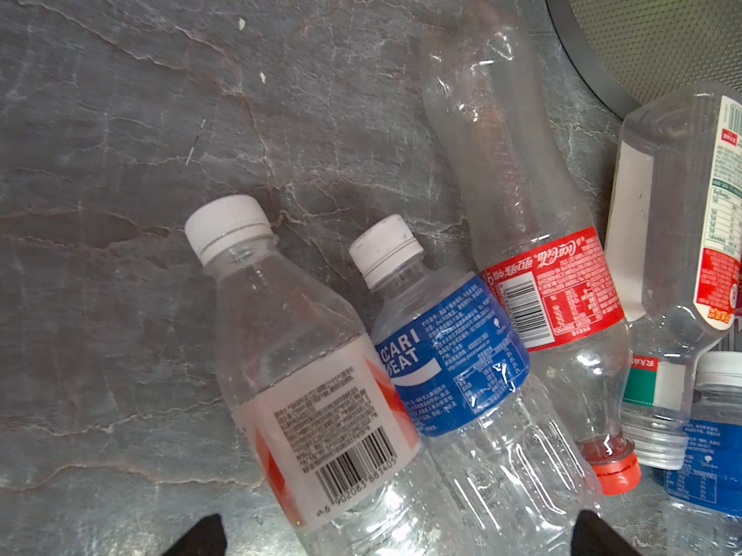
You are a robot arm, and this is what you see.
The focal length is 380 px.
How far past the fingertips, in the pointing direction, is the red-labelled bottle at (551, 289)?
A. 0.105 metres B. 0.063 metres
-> A. 0.105 metres
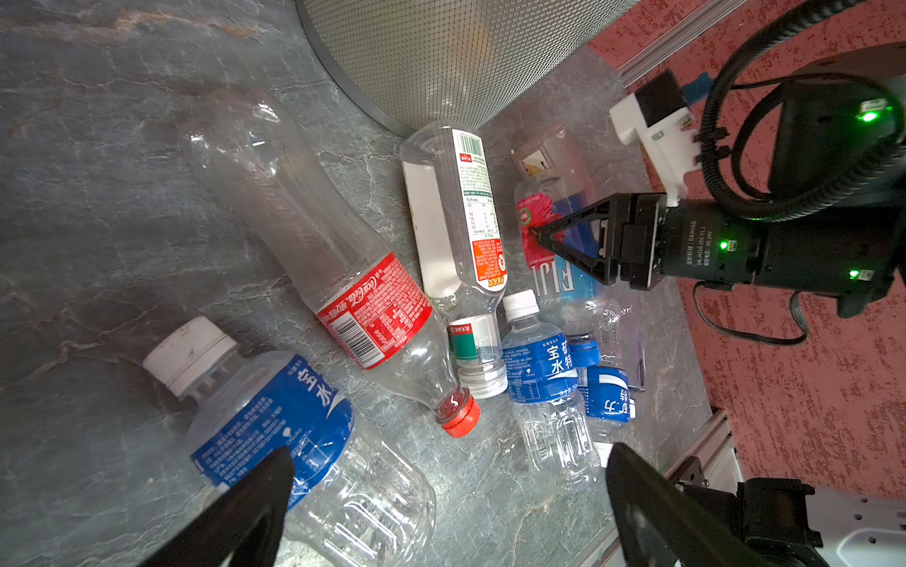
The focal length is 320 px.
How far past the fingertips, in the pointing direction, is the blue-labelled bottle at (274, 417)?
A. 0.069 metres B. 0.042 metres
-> B. 0.042 metres
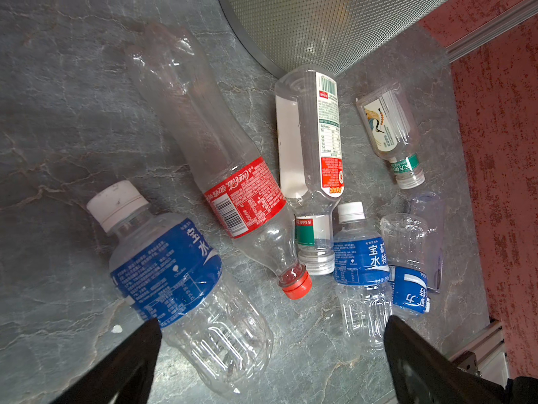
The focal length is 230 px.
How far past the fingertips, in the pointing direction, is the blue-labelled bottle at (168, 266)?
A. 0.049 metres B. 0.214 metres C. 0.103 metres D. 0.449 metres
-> A. 0.049 metres
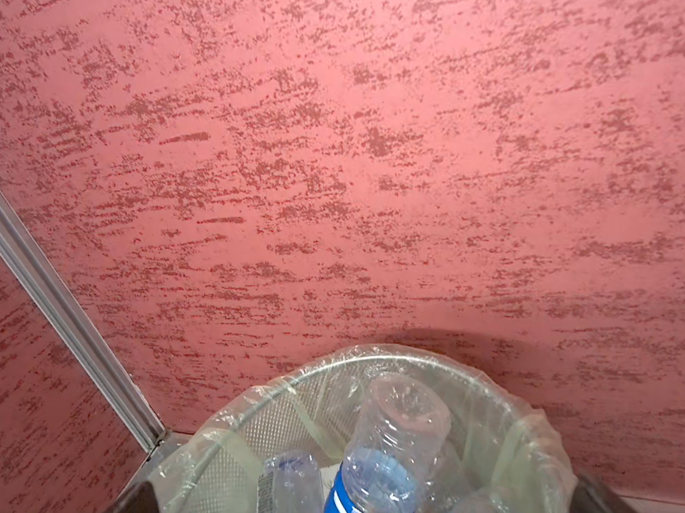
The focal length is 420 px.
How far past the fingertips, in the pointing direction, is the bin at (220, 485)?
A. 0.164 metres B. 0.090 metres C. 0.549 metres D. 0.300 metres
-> A. 0.164 metres
